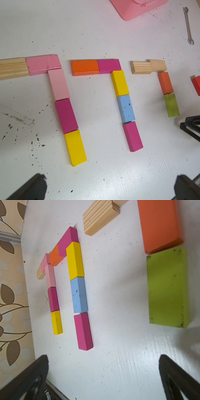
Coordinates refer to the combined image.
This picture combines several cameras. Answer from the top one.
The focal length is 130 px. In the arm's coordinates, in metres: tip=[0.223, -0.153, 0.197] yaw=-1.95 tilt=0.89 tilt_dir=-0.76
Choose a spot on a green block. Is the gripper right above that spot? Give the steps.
Green block: at (171, 105)
Spot straight below the gripper: (72, 165)
Offset right in the picture ≈ 0.266 m
Offset up in the picture ≈ 0.140 m
Picture right, in the arm's axes = (cos(yaw), sin(yaw)) = (cos(-1.95), sin(-1.95)) = (-0.370, -0.929)
Picture up, in the arm's axes = (-sin(yaw), cos(yaw)) = (0.929, -0.370)
Move = offset right · picture right + offset up · picture up = 0.266 · (-0.370, -0.929) + 0.140 · (0.929, -0.370) = (0.032, -0.299) m
New position = tip + move = (0.223, -0.153) + (0.032, -0.299) = (0.255, -0.452) m
Length of the move = √(0.032² + (-0.299)²) = 0.301 m
Lined up (within 0.02 m)? 0.301 ≥ 0.02, so no
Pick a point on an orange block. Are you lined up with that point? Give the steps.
Orange block: at (165, 82)
Spot straight below the gripper: (72, 165)
Offset right in the picture ≈ 0.245 m
Offset up in the picture ≈ 0.200 m
Picture right, in the arm's axes = (cos(yaw), sin(yaw)) = (cos(-1.95), sin(-1.95)) = (-0.370, -0.929)
Picture up, in the arm's axes = (-sin(yaw), cos(yaw)) = (0.929, -0.370)
Move = offset right · picture right + offset up · picture up = 0.245 · (-0.370, -0.929) + 0.200 · (0.929, -0.370) = (0.095, -0.302) m
New position = tip + move = (0.223, -0.153) + (0.095, -0.302) = (0.318, -0.455) m
Length of the move = √(0.095² + (-0.302)²) = 0.317 m
Lined up (within 0.02 m)? 0.317 ≥ 0.02, so no
